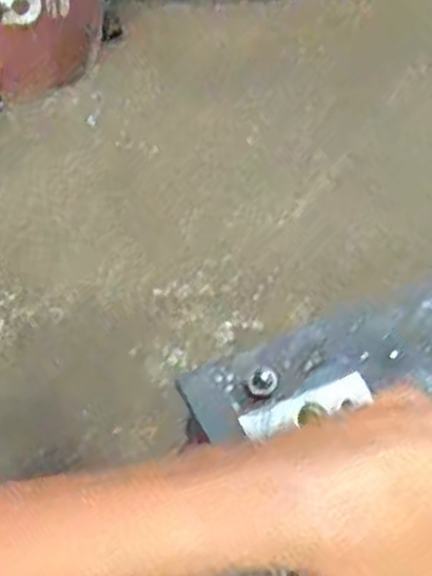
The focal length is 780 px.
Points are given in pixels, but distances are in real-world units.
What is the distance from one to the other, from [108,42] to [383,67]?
0.479 meters

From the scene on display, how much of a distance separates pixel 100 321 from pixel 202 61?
0.519 meters

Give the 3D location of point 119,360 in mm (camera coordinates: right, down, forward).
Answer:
(-132, 99, 1051)

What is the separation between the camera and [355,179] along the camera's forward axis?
125.6 cm

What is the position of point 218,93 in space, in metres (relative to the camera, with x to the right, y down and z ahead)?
(0.002, -0.317, 1.292)

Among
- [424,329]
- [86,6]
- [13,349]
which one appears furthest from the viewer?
[86,6]

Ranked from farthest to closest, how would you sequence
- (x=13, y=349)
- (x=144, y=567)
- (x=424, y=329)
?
(x=13, y=349) > (x=424, y=329) > (x=144, y=567)

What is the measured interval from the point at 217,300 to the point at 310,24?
605mm

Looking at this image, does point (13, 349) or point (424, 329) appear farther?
point (13, 349)

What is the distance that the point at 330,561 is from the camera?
255 millimetres

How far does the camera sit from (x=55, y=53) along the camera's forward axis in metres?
1.230

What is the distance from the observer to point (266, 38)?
1.408 metres

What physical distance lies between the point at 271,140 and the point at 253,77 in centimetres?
14.2

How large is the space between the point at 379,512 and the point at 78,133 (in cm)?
110.0

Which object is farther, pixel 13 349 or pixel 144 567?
pixel 13 349

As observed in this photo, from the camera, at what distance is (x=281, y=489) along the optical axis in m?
0.253

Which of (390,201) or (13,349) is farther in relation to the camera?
(390,201)

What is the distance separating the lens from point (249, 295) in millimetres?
1116

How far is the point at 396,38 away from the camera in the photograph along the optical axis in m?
1.449

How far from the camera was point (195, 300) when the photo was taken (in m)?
1.106

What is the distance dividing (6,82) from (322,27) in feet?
1.882

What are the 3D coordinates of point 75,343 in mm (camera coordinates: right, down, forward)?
(-190, 75, 1037)

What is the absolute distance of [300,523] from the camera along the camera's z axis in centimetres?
25.2
